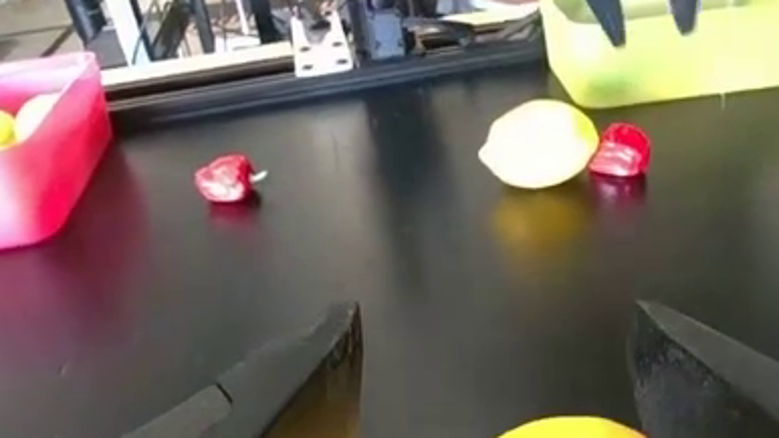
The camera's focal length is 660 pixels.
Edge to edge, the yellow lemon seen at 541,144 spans 5.9cm.
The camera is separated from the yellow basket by 47.4cm.
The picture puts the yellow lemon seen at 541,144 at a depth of 38.5cm.
